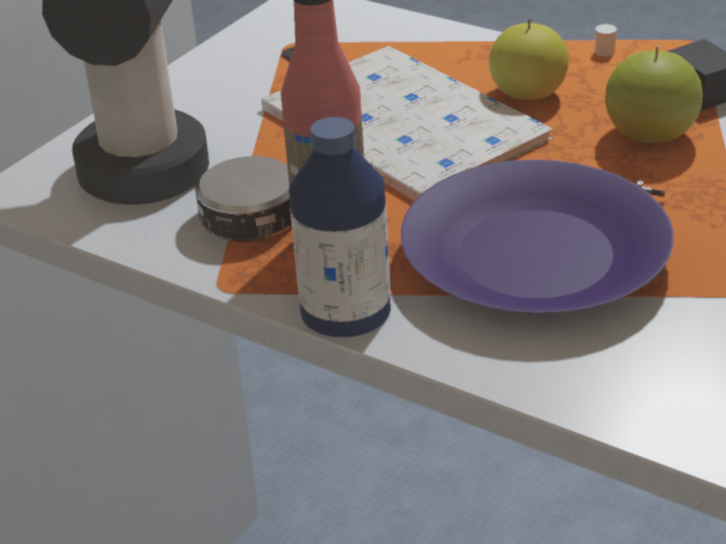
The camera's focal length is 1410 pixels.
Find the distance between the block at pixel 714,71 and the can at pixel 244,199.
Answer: The Euclidean distance from the block at pixel 714,71 to the can at pixel 244,199 measures 0.448m.
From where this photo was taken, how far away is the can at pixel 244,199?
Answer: In camera coordinates, the can at pixel 244,199 has a depth of 1.129m.
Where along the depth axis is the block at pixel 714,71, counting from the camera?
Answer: Looking through the camera, the block at pixel 714,71 is about 1.260m away.
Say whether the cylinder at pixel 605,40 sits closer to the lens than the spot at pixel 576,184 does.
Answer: No
